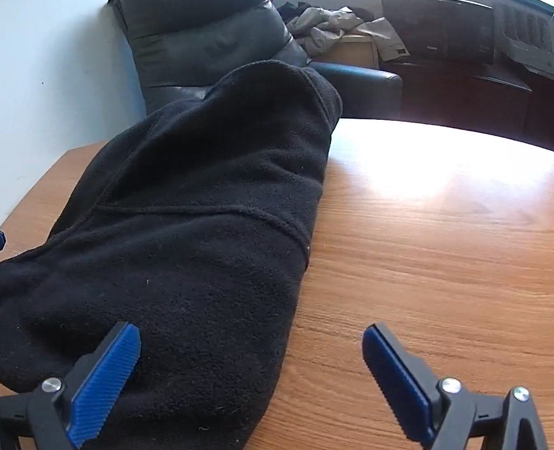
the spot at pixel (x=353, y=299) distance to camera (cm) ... 18
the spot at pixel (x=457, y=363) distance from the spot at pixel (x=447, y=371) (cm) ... 1
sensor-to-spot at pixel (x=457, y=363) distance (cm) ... 13
